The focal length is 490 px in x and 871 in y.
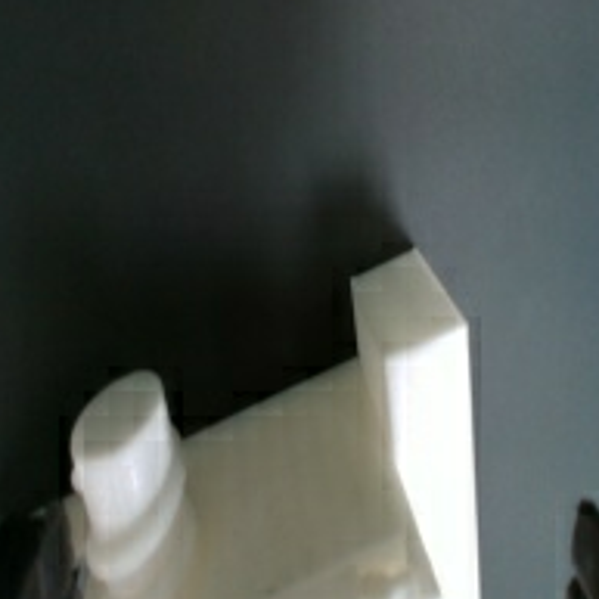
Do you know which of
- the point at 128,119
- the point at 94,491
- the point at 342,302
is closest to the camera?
the point at 94,491

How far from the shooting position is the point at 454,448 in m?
0.124

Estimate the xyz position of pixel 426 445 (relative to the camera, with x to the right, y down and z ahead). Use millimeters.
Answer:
(32, 20, 123)

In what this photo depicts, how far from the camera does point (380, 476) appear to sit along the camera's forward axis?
119mm

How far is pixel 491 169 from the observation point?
143mm

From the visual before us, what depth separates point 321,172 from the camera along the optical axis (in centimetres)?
13.4

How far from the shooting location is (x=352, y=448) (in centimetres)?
12.6

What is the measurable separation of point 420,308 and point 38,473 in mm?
108

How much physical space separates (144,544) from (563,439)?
14.0 cm

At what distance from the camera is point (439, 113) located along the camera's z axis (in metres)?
0.137

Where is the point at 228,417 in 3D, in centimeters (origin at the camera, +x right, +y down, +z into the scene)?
(-2.1, 2.0, 14.5)

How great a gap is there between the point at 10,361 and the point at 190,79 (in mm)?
64

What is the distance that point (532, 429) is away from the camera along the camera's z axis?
16.7 cm

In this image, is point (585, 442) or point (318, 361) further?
point (585, 442)

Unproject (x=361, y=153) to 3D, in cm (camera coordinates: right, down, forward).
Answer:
(1.7, -2.3, 13.5)

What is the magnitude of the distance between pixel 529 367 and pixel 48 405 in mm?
146

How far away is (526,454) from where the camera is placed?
169 mm

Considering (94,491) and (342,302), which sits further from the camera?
(342,302)

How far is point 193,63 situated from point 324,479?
0.067 meters

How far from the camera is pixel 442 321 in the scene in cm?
12.0

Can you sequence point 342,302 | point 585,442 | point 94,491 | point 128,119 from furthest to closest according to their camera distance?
point 585,442 > point 342,302 > point 128,119 > point 94,491

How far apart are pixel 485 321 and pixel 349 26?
0.068 metres

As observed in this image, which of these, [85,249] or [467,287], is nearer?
[85,249]
